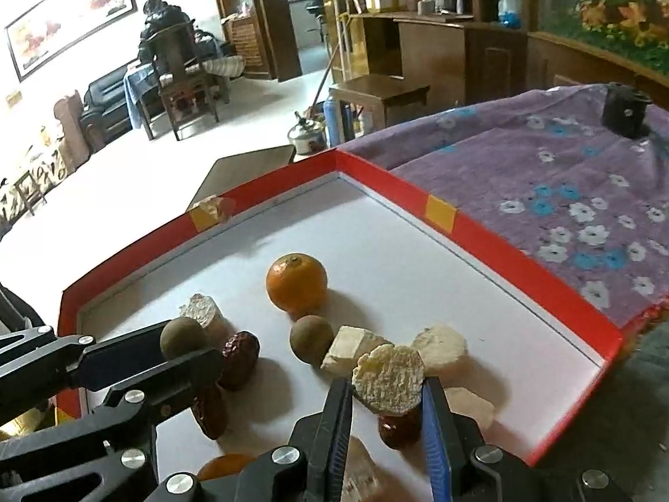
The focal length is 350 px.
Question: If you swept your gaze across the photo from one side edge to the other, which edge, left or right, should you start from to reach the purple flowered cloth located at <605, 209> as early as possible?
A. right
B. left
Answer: A

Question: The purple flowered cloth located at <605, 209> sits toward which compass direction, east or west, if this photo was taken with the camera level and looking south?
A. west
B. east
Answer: A

